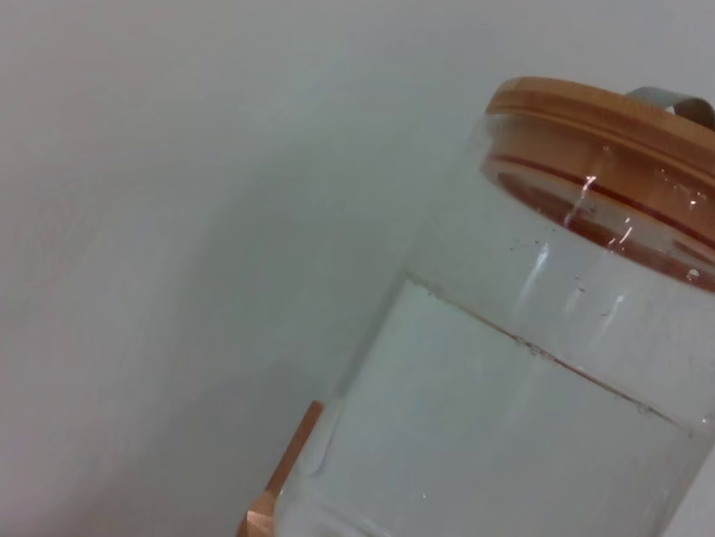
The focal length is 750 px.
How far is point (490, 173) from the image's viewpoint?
1.000 feet

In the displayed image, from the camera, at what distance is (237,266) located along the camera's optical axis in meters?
0.41

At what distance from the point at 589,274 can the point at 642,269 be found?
0.02m

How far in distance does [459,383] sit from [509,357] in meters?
0.02

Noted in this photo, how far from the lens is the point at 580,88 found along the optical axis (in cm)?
27.4

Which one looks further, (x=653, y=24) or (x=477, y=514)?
(x=653, y=24)

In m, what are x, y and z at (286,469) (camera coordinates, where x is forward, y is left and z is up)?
(0.384, 0.036, -0.102)

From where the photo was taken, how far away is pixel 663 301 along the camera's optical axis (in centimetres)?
26.9

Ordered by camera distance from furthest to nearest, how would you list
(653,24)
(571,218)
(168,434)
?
(653,24) → (168,434) → (571,218)

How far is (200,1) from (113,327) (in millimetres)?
167

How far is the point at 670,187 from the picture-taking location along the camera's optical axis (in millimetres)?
259

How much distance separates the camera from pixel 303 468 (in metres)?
0.33

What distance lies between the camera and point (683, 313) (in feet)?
0.89

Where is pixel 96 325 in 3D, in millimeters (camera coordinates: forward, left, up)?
(381, 132, -29)

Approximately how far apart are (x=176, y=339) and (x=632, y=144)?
9.84 inches

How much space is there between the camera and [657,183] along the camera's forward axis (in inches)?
10.25

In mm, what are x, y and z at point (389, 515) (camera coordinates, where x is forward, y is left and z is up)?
(299, -12, -97)

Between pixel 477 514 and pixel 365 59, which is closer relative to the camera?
pixel 477 514

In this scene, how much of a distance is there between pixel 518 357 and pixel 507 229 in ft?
0.16

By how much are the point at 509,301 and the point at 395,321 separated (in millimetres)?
48

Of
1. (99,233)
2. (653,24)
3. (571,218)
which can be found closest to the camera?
(571,218)

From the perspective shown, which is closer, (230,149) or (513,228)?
(513,228)

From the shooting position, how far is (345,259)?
433mm
